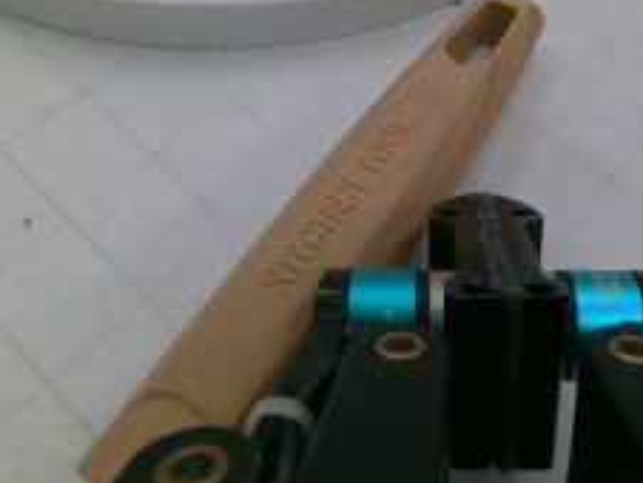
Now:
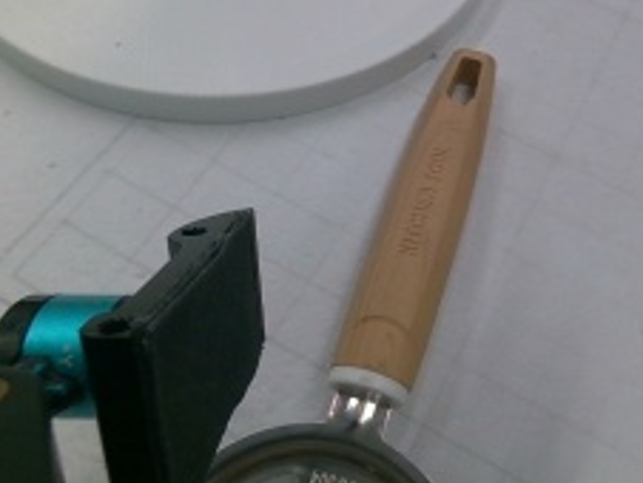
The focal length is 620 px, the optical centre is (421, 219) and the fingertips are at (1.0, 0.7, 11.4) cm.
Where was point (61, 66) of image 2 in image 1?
out of view
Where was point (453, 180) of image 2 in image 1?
[406, 178]
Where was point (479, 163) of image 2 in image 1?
[471, 162]
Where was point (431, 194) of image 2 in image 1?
[355, 195]
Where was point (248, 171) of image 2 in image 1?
[127, 116]
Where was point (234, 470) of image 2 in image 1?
out of view
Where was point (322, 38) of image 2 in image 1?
out of view
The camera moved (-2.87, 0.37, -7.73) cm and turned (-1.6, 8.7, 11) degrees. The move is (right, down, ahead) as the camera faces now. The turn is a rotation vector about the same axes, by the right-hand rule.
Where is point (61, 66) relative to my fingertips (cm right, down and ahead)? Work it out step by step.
Same point in image 1: out of view, so can't triangulate
Depth ~ 19.0 cm
Right of the camera ~ -11.2 cm
Down from the camera ~ -4.7 cm
From the fingertips = (right, down, depth) - fingertips = (-11.2, -4.7, 19.0) - (1.0, 0.7, 11.4) = (-12.2, -5.4, 7.6) cm
Would closing now pinch that exact spot? no
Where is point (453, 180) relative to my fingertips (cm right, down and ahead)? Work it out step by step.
Same point in image 1: (406, 178)
Lens distortion: small
Corrected for the turn = (406, 178) rotated by (1.6, -8.7, -11) degrees = (302, 173)
Disparity in x = 302 - 453 = -151 px
Pixels from centre = 302 - 421 = -119 px
Depth = (focal length * move right - pixels from centre * move ahead) / disparity = (620 * (-2.87) - (-119) * (-7.73)) / (-151) = (-1779.4 - 919.87) / (-151) = -2699.27 / (-151) = 17.9 cm
Right of the camera = (x - centre x) * depth / focal length = (453 - 421) * 17.9 / 620 = 0.9 cm
Down from the camera = (y - centre y) * depth / focal length = (180 - 219) * 17.9 / 620 = -1.1 cm
From the fingertips = (right, down, depth) - fingertips = (0.9, -1.1, 17.9) - (1.0, 0.7, 11.4) = (-0.1, -1.8, 6.5) cm
Would closing now pinch that exact spot? no
